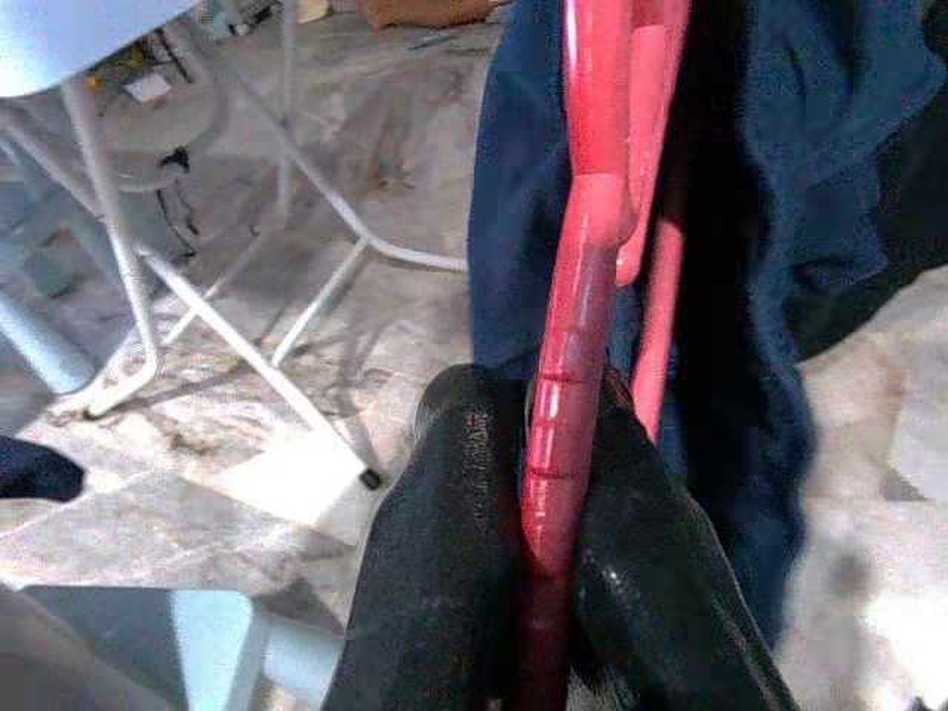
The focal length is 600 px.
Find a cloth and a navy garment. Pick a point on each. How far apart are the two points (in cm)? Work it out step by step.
Cloth: pixel (34, 473), depth ~ 32.8 cm
Navy garment: pixel (808, 82), depth ~ 13.2 cm
Offset in the image plane ~ 34.1 cm
Depth offset = 32.8 - 13.2 = 19.6 cm
Distance = sqrt(offset in the image plane**2 + depth offset**2) = sqrt(34.1**2 + 19.6**2) = 39.3 cm
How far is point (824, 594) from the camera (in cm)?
75.6
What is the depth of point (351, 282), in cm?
122.9
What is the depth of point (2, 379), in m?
1.182
